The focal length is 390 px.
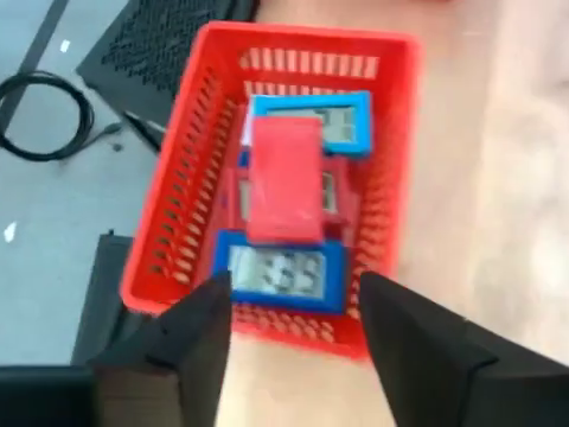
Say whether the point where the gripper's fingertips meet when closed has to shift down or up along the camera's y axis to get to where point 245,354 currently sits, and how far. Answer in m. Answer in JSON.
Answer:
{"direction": "down", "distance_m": 0.052}

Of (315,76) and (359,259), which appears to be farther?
(315,76)

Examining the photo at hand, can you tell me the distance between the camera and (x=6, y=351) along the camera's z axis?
1081 millimetres

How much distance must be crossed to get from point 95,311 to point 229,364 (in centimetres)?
8.2

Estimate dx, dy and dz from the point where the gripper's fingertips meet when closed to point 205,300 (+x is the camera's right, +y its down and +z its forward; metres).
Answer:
(-0.020, -0.001, -0.026)

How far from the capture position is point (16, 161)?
126.4cm

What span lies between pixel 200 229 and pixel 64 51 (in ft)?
5.076

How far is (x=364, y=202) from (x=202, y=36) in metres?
0.117

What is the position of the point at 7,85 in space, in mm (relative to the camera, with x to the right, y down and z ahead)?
(-791, -365, 1040)

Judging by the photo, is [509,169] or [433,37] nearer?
[509,169]

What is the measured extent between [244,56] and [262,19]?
6.5 cm

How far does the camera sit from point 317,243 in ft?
0.569

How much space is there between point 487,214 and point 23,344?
130.7 centimetres

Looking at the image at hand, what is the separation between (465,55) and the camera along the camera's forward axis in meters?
0.235

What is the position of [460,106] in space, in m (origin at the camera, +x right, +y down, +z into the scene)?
(0.100, -0.061, 0.226)

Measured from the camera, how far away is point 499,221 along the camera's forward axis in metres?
0.205

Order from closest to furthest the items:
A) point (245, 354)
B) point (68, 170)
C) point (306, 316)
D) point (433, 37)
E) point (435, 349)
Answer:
point (435, 349) → point (306, 316) → point (245, 354) → point (433, 37) → point (68, 170)

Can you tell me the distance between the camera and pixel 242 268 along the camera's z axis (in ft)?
0.586

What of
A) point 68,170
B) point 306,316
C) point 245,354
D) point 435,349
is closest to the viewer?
point 435,349

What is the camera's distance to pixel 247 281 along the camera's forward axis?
6.96 inches

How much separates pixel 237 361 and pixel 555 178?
0.191 m

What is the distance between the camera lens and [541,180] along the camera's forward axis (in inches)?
8.24

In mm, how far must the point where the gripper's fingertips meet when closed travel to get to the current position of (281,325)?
62

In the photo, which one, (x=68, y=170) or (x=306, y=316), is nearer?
(x=306, y=316)

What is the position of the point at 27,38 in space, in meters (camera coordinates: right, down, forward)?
(-0.988, -0.674, 1.407)

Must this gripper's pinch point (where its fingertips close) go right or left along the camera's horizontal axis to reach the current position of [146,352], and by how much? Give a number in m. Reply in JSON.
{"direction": "left", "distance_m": 0.025}

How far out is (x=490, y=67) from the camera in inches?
9.11
